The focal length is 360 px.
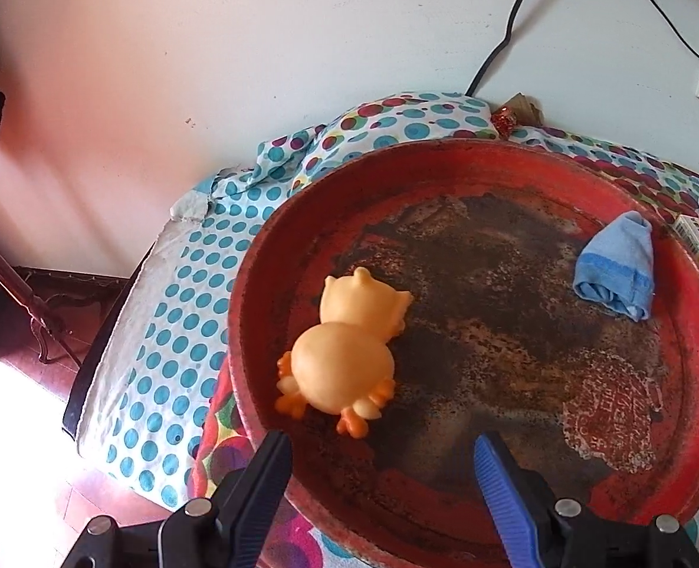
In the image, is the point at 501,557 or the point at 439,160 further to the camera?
the point at 439,160

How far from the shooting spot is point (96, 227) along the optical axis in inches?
34.47

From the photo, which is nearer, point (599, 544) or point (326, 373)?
point (599, 544)

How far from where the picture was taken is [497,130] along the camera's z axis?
0.350m

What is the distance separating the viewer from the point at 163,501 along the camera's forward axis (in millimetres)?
290

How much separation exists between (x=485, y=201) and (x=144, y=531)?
307mm

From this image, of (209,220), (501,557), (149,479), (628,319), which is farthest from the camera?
(209,220)

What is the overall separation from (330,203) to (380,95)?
0.838ft

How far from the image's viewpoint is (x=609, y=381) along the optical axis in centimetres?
17.2

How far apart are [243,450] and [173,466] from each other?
21.0cm

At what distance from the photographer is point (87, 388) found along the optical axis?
393mm

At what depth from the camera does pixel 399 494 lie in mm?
153

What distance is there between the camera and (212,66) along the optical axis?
1.475 ft

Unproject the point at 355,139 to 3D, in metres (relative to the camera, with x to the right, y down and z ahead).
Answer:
(0.004, -0.147, 0.346)

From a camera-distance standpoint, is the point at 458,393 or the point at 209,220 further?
the point at 209,220

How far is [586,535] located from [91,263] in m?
1.420

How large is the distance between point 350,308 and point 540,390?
117 mm

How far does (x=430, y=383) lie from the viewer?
0.624ft

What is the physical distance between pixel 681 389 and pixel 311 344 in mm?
239

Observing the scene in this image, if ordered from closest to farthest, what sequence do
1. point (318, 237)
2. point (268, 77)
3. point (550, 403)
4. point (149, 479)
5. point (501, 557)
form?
point (501, 557) → point (550, 403) → point (318, 237) → point (149, 479) → point (268, 77)

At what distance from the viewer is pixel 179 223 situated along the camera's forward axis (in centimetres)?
57.5

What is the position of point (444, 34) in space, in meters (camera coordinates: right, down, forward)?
(0.101, -0.302, 0.345)

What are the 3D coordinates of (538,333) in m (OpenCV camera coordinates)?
(0.117, 0.028, 0.201)
